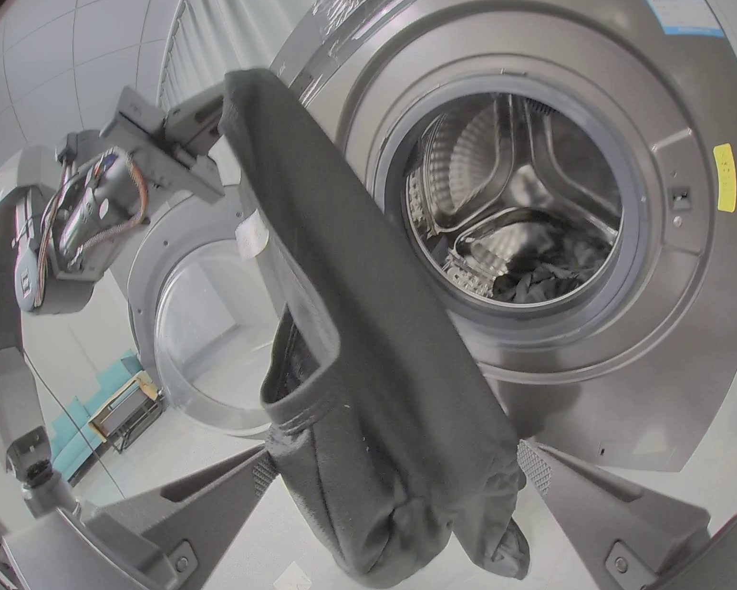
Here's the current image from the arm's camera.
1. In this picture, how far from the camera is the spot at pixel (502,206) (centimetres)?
The spot at pixel (502,206) is at a depth of 47.3 cm.
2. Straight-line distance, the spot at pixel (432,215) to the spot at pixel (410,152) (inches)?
From the spot at pixel (432,215) to the spot at pixel (410,152) it is 13.0 in.
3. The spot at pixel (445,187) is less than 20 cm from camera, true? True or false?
false
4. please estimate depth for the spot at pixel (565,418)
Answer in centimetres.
The spot at pixel (565,418) appears at a camera distance of 28.6 cm.
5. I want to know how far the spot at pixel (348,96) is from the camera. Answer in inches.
The spot at pixel (348,96) appears at a camera distance of 10.4 in.
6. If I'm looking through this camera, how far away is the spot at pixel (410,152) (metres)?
The spot at pixel (410,152) appears at a camera distance of 0.307 m.
